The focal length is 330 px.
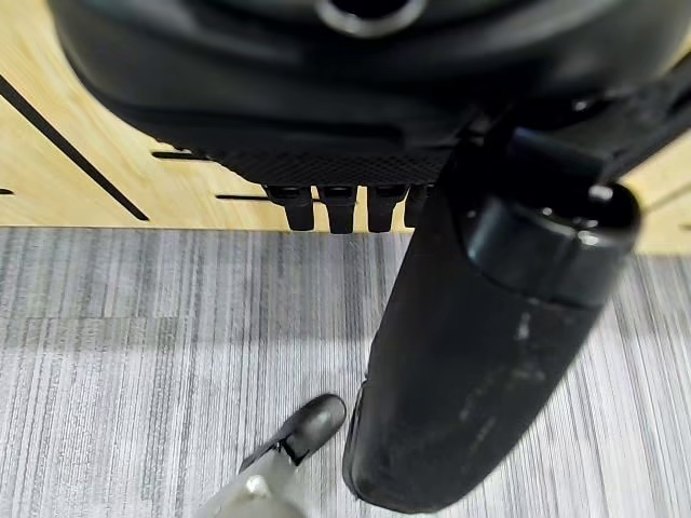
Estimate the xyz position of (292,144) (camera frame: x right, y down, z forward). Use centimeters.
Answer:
(-1.4, -2.5, 6.2)

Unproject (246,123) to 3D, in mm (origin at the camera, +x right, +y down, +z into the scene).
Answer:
(-20, -26, 56)

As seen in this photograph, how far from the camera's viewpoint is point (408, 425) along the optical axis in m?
0.068

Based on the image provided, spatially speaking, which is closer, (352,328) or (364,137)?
(364,137)

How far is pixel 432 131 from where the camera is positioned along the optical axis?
5.6 cm

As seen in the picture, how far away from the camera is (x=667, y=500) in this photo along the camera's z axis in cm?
65.7

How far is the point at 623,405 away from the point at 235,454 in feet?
2.595

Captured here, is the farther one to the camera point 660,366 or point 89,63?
point 660,366

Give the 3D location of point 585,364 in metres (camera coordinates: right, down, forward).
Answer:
(0.483, 0.197, 0.715)

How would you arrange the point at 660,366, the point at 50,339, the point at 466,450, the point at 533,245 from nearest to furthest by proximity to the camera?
the point at 533,245
the point at 466,450
the point at 50,339
the point at 660,366

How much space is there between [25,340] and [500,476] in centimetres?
91.2

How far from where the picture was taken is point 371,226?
0.153m

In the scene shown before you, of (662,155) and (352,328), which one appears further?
(352,328)

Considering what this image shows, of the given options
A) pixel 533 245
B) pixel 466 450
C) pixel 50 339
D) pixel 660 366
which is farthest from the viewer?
pixel 660 366

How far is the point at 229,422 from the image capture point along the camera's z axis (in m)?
0.589

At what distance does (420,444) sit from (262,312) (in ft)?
2.007

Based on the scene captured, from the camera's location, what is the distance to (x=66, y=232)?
636 millimetres

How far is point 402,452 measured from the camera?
72mm

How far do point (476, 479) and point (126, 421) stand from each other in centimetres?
70.0

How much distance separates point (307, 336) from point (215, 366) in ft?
0.575

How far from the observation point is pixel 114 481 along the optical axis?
0.550 m

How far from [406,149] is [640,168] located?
484 millimetres

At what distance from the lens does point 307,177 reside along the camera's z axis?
0.258 feet
